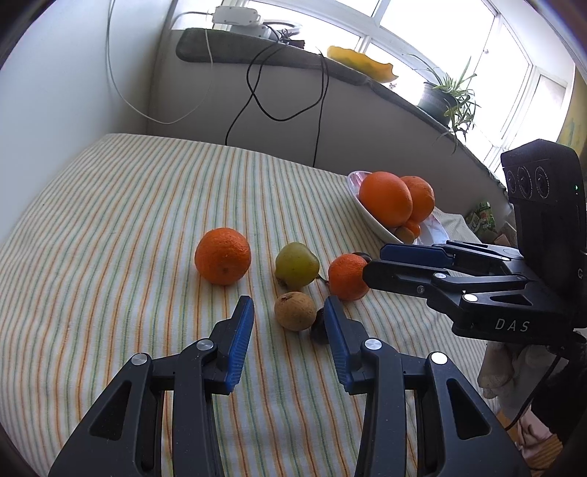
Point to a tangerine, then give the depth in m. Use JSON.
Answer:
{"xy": [223, 256], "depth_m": 0.137}

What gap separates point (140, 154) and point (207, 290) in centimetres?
21.5

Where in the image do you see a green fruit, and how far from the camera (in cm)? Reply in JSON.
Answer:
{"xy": [296, 265], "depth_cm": 15.8}

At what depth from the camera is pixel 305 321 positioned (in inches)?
5.21

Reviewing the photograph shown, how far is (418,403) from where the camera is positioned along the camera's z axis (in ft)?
0.187

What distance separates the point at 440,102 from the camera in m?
0.468

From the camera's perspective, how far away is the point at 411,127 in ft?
1.595

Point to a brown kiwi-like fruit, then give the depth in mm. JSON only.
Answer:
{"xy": [294, 311], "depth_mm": 132}

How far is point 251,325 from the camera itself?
4.38 inches

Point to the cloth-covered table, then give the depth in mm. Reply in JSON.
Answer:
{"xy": [121, 206], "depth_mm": 165}

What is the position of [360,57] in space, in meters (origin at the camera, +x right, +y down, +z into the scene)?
(0.169, -0.444, 0.379)

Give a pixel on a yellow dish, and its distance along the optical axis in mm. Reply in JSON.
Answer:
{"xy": [363, 66], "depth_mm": 396}

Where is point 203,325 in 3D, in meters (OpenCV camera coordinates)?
(-0.053, 0.051, 0.126)

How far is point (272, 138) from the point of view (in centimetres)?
48.6

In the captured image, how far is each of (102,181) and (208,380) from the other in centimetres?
23.5

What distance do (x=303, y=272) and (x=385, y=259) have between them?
0.068 m

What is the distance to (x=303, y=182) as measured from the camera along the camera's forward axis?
0.294 metres

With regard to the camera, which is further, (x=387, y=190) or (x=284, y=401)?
(x=387, y=190)

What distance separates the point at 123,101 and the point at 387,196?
0.456 meters

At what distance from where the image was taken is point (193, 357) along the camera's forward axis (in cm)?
6.9

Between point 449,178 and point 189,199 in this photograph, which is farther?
point 449,178

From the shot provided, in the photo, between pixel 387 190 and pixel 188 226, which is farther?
pixel 387 190

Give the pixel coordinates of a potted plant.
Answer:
[446, 99]
